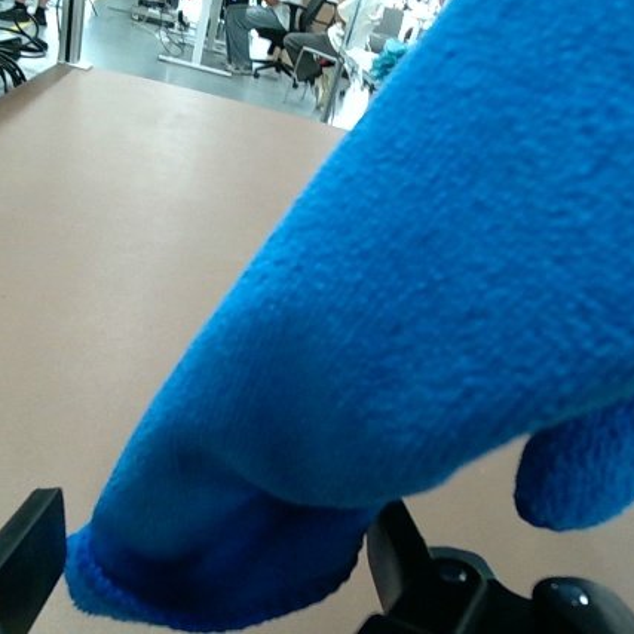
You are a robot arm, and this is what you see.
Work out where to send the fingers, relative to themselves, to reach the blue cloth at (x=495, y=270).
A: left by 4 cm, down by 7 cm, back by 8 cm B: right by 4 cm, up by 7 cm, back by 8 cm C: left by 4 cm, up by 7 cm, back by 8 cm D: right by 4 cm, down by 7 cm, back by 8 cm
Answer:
B
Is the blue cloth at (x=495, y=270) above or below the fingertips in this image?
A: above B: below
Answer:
A
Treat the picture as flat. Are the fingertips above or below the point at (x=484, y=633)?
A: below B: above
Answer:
B
